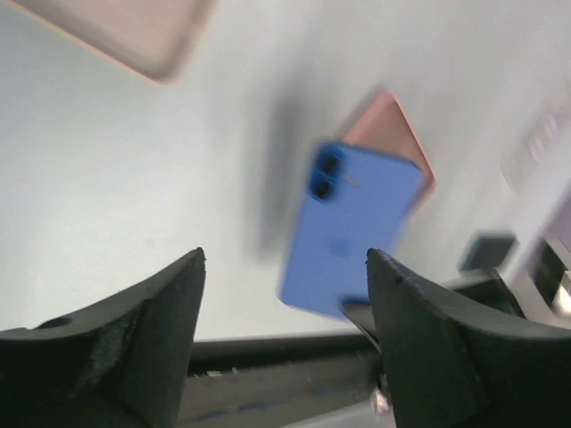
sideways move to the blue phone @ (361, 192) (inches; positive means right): 2
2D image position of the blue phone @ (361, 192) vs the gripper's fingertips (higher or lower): higher
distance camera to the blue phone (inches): 9
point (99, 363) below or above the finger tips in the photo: below
